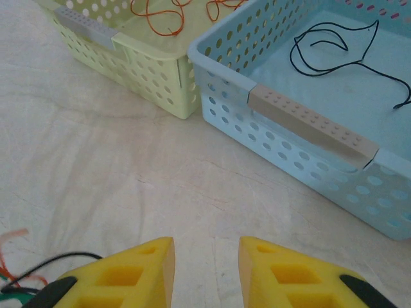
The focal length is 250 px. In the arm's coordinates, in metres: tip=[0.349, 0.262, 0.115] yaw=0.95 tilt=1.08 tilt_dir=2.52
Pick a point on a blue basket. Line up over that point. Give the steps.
Blue basket: pixel (308, 125)
Going straight down, the gripper lands at: (208, 289)
Error right in the image ≈ 0.060 m
Error up in the image ≈ 0.072 m
Image right, in the arm's axes = (cos(yaw), sin(yaw)) = (cos(0.95), sin(0.95)) = (0.582, 0.813)
Image up, in the arm's axes = (-sin(yaw), cos(yaw)) = (-0.813, 0.582)
Move = error right × image right + error up × image up = 0.060 × (0.582, 0.813) + 0.072 × (-0.813, 0.582) = (-0.024, 0.091) m
Goal = tip + move = (0.349, 0.262) + (-0.024, 0.091) = (0.325, 0.353) m
Distance to move = √((-0.024)² + 0.091²) = 0.094 m
Already lined up (within 0.02 m)? 0.094 ≥ 0.02, so no
